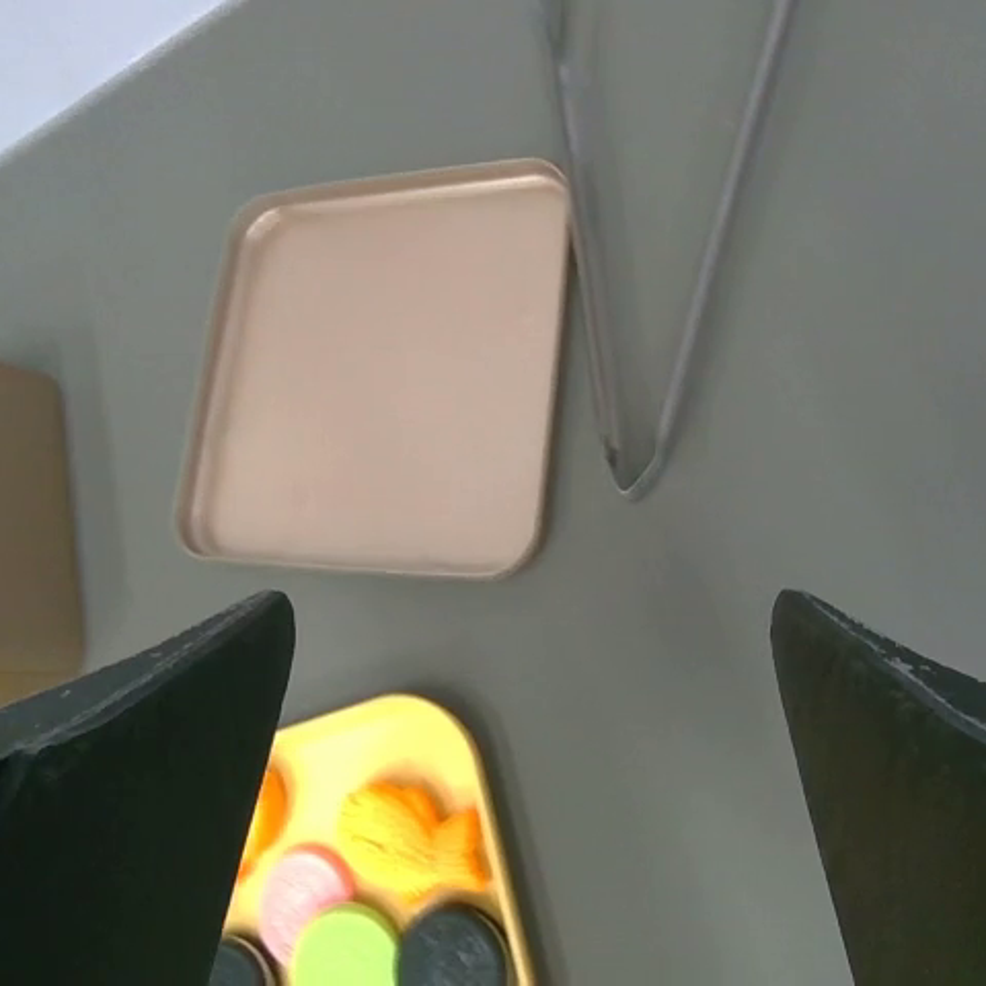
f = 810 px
<question>L/R offset to the yellow tray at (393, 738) from the tips? [m] Round it. Tell me briefly.</question>
<answer>Roughly 0.06 metres to the left for the yellow tray.</answer>
<question>From the fingertips, how far forward (along the gripper axis) is the yellow tray? [m] Round it. Tell me briefly.</question>
<answer>Still 0.06 metres.</answer>
